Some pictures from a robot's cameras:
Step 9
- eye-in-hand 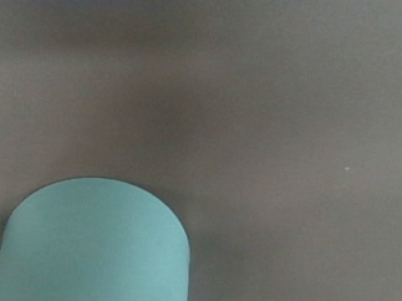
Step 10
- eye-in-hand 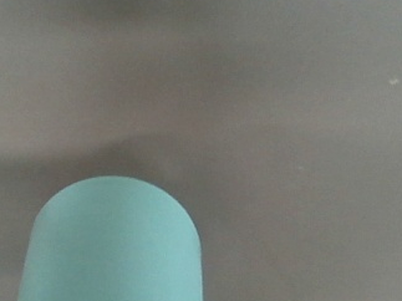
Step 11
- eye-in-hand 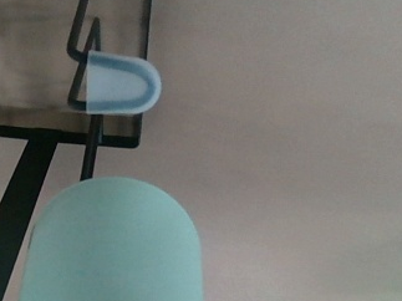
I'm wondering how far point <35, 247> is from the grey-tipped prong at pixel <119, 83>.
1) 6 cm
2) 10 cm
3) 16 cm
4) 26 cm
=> 1
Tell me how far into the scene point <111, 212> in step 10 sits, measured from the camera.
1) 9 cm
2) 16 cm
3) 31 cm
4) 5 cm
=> 2
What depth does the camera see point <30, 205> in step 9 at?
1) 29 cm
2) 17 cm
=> 2
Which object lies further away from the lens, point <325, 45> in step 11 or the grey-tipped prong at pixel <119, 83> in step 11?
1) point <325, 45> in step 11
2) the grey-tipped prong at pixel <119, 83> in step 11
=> 1
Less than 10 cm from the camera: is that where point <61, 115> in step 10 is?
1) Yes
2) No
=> 2
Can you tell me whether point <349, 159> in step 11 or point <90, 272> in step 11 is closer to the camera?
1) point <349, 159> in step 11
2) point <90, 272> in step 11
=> 2
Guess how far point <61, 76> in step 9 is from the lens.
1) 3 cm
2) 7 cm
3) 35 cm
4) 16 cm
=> 4
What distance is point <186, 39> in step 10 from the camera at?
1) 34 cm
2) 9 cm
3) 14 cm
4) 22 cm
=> 4
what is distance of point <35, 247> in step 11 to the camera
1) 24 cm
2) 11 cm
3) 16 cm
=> 3
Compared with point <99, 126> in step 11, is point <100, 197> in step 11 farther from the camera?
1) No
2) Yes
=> 1
